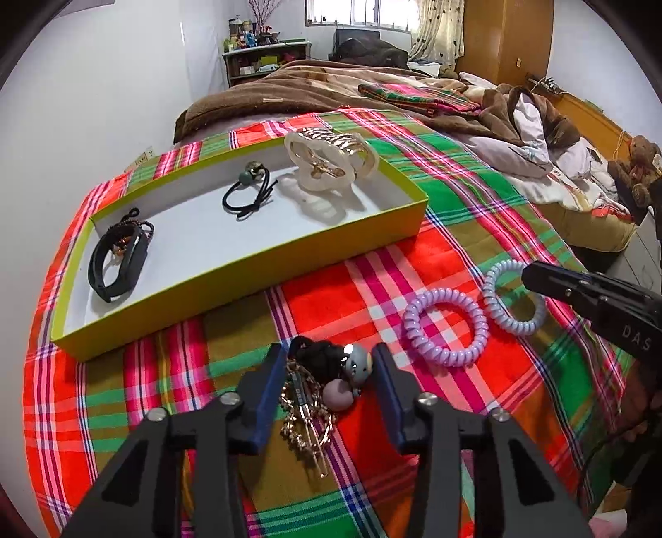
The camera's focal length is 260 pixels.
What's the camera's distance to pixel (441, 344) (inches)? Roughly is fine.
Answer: 5 in
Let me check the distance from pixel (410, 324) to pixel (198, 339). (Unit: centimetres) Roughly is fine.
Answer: 12 cm
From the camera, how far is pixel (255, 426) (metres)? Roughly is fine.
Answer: 0.07 m
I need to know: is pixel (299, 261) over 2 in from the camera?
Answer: yes
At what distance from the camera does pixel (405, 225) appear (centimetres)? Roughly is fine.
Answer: 16 cm
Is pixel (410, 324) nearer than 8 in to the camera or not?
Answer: yes
